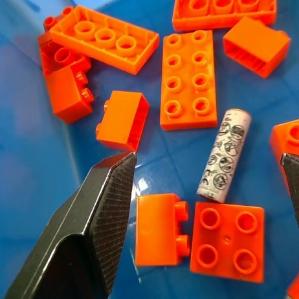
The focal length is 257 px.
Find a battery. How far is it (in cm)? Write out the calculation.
Pixel: (224, 155)
Endpoints: (209, 199), (241, 110)
Apparent size = √((241 - 209)² + (199 - 110)²) = 95 px
Physical size ≈ 5.0 cm
Depth = focal length × physical size / apparent size = 257 × 5.0 / 95 = 13.5 cm
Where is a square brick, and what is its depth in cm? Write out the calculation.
Pixel: (228, 242)
Endpoints: (226, 277), (232, 204)
Apparent size = √((232 - 226)² + (277 - 204)²) = 73 px
Physical size ≈ 3.1 cm
Depth = focal length × physical size / apparent size = 257 × 3.1 / 73 = 10.9 cm
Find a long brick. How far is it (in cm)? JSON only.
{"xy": [188, 78], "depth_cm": 15.4}
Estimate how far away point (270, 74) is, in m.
0.154
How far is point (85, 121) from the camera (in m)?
0.167
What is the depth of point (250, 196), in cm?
13.0
